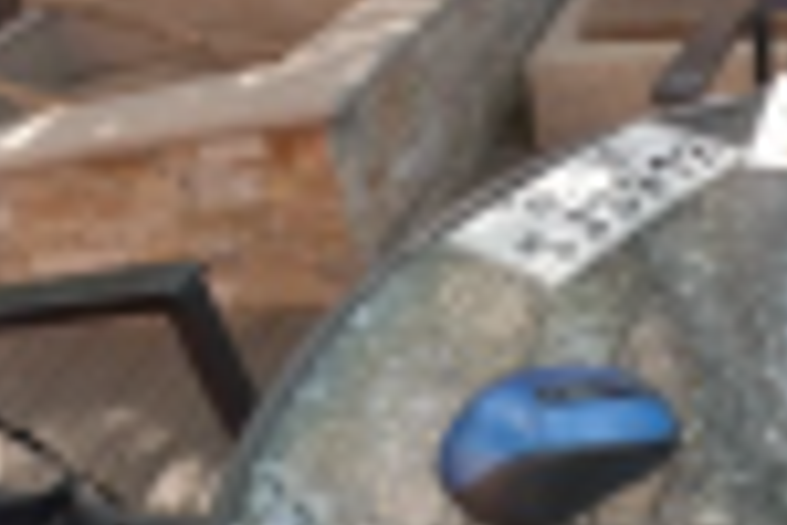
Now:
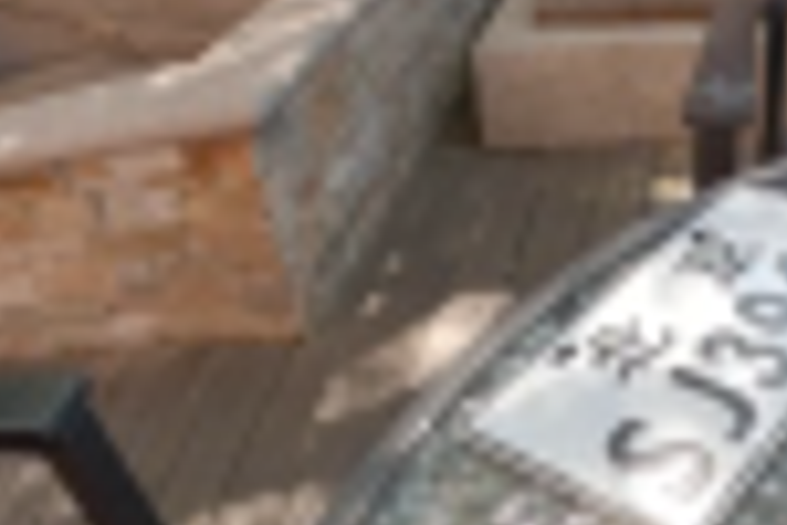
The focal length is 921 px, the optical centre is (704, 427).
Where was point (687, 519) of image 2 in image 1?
[555, 275]
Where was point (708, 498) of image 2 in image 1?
[570, 265]
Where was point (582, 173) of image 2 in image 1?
hidden
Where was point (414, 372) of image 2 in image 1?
hidden
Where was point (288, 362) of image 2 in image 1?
hidden
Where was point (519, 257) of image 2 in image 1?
hidden
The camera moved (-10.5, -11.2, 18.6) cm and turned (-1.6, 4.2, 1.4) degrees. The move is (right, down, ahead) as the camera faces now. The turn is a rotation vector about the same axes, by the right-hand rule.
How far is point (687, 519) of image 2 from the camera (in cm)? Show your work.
In image 1: (555, 275)
Lens distortion: small
Without the rotation = (555, 275) rotated by (1.6, -4.2, -1.4) degrees = (480, 251)
Parallax in y = 251 - 519 = -268 px
Pixels from centre = 251 - 427 = -176 px
Depth = (focal length * move down - pixels from centre * move ahead) / parallax = (921 * (-11.2) - (-176) * 18.6) / (-268) = (-10315.2 - (-3273.6)) / (-268) = -7041.6 / (-268) = 26.3 cm
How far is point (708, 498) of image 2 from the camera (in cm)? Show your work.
In image 1: (570, 265)
Lens distortion: small
Without the rotation = (570, 265) rotated by (1.6, -4.2, -1.4) degrees = (495, 240)
Parallax in y = 240 - 498 = -258 px
Pixels from centre = 240 - 427 = -187 px
Depth = (focal length * move down - pixels from centre * move ahead) / parallax = (921 * (-11.2) - (-187) * 18.6) / (-258) = (-10315.2 - (-3478.2)) / (-258) = -6837 / (-258) = 26.5 cm
